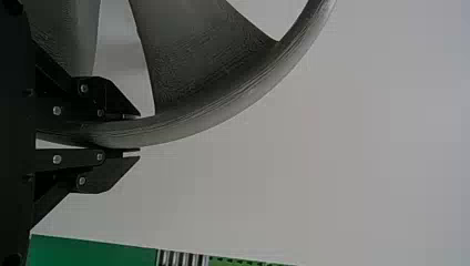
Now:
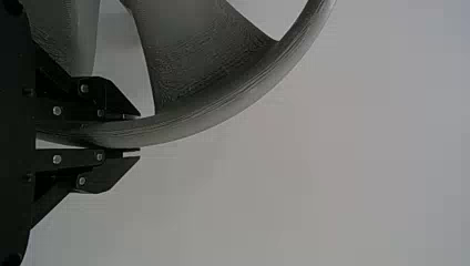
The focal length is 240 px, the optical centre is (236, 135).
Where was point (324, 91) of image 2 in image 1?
[291, 107]
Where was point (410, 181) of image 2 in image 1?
[354, 177]
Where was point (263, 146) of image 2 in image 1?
[243, 147]
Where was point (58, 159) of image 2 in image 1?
on the gripper
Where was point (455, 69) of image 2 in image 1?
[392, 93]
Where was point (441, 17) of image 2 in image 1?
[383, 53]
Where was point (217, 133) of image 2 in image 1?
[210, 136]
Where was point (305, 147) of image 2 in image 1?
[275, 149]
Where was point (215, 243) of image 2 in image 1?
[205, 218]
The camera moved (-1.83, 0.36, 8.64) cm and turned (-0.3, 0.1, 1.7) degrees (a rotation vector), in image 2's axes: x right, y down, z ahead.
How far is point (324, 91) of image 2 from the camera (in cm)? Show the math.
In image 1: (291, 107)
Lens distortion: small
Corrected for the turn = (291, 107) rotated by (0.3, -0.1, -1.7) degrees = (290, 104)
Shift in x = 290 - 324 = -34 px
Pixels from centre = 290 - 236 = 54 px
Depth = (focal length · move right - pixels from centre · move ahead) / shift = (240 · (-1.83) - 54 · 8.64) / (-34) = (-439.2 - 466.56) / (-34) = -905.76 / (-34) = 26.6 cm
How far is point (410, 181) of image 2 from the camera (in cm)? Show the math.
In image 1: (354, 177)
Lens distortion: small
Corrected for the turn = (354, 177) rotated by (0.3, -0.1, -1.7) degrees = (355, 172)
Shift in x = 355 - 410 = -55 px
Pixels from centre = 355 - 236 = 119 px
Depth = (focal length · move right - pixels from centre · move ahead) / shift = (240 · (-1.83) - 119 · 8.64) / (-55) = (-439.2 - 1028.16) / (-55) = -1467.36 / (-55) = 26.7 cm
